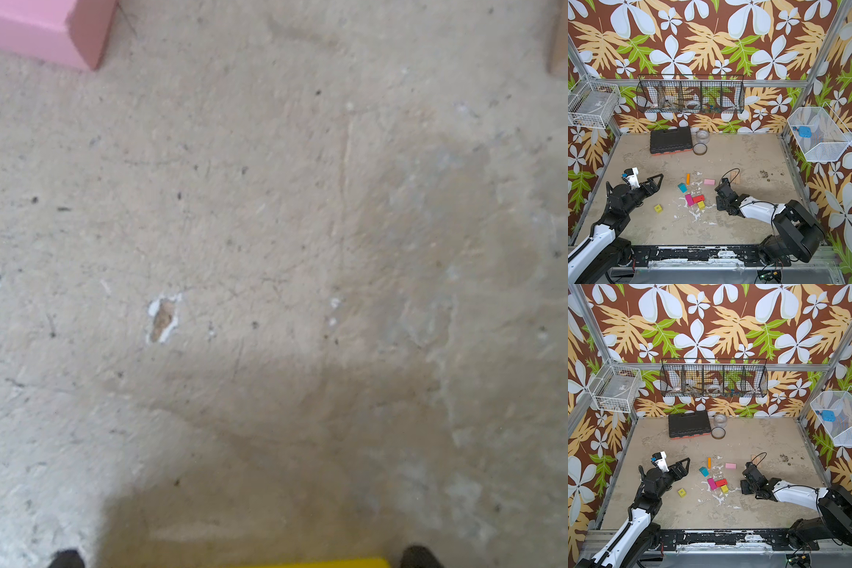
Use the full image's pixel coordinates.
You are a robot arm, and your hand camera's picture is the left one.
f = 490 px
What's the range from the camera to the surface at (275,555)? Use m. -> The estimated depth of the surface at (275,555) from the camera is 0.099m.
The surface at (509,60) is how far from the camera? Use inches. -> The surface at (509,60) has a depth from the camera of 4.3in.
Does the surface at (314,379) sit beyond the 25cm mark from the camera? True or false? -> false
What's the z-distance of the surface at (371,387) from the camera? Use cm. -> In this image, the depth of the surface at (371,387) is roughly 10.3cm.
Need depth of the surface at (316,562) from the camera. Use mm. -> In this image, the depth of the surface at (316,562) is roughly 97mm.
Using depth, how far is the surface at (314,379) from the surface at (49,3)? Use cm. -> The straight-line distance between the surface at (314,379) and the surface at (49,3) is 8.6cm.
